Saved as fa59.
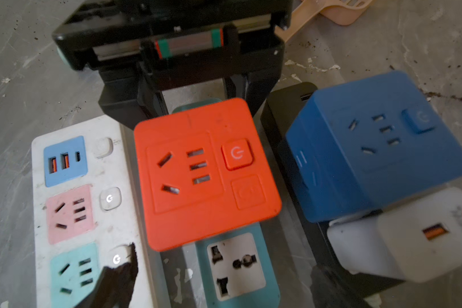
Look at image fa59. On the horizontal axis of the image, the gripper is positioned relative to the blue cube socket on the left.
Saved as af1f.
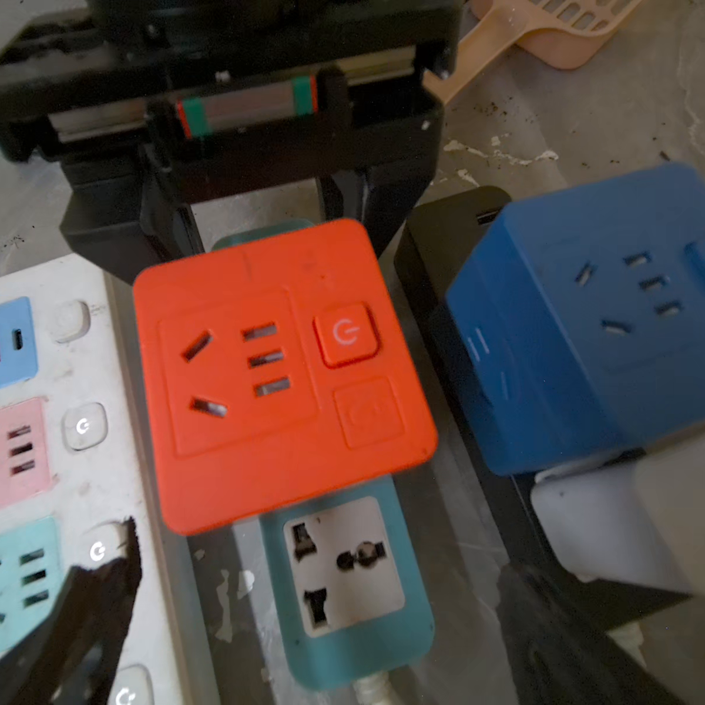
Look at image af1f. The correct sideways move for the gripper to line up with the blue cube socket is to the right.
